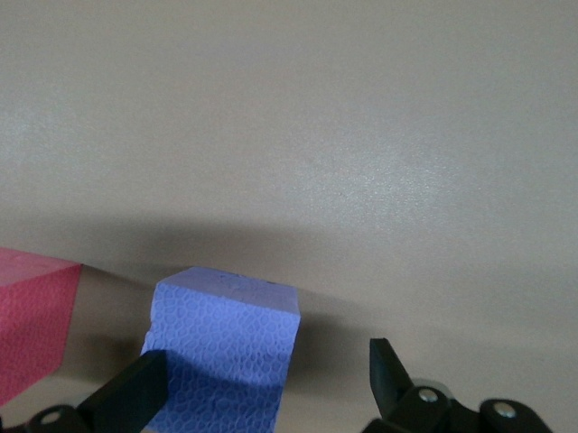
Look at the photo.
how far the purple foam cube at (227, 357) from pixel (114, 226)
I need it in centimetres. 10.3
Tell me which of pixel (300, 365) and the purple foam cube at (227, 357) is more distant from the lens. pixel (300, 365)
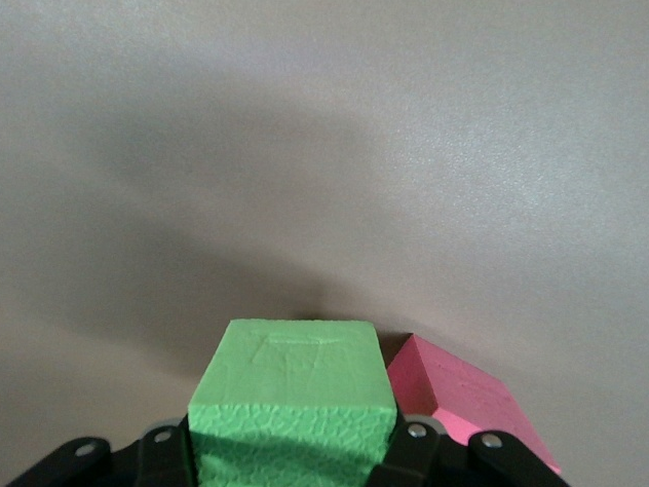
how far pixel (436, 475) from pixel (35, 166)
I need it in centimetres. 21.8
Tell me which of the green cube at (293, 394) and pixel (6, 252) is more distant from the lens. pixel (6, 252)
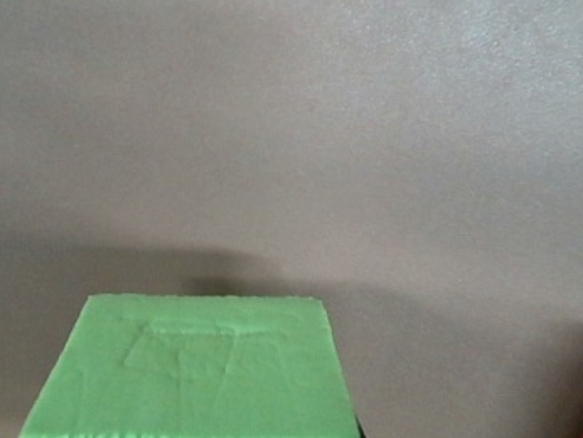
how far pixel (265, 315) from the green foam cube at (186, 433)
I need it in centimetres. 4.9
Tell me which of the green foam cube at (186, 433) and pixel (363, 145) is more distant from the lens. pixel (363, 145)
